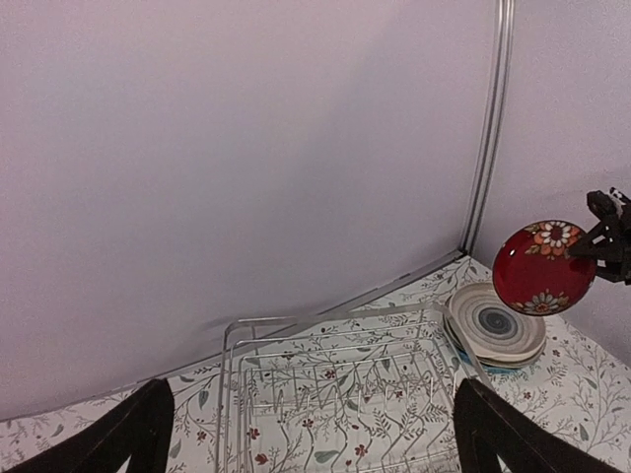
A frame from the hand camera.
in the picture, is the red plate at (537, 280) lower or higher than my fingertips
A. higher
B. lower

A

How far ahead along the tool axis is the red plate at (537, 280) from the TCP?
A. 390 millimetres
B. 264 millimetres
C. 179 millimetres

B

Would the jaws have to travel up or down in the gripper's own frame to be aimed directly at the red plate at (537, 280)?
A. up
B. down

B

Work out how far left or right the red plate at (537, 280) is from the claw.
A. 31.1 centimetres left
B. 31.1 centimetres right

B

